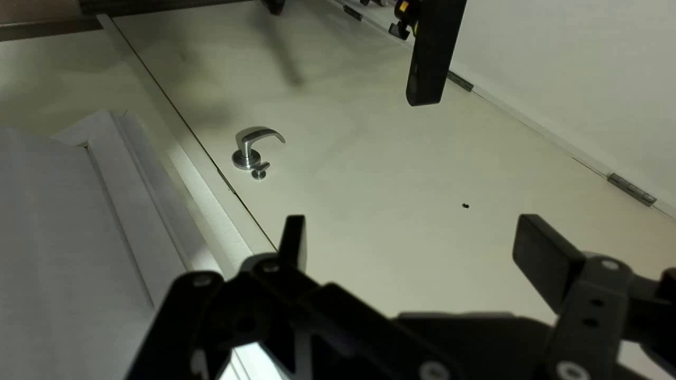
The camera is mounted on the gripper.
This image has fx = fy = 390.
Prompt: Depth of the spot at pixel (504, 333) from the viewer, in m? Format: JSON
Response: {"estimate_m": 0.091}

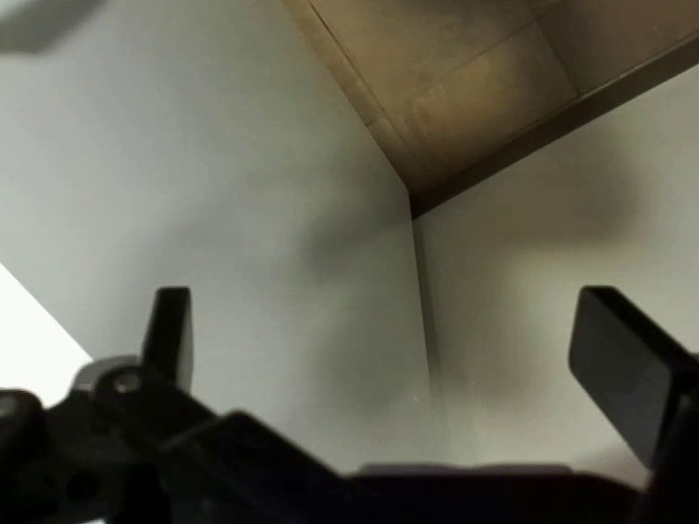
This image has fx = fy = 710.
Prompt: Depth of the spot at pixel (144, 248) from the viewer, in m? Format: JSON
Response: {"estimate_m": 0.513}

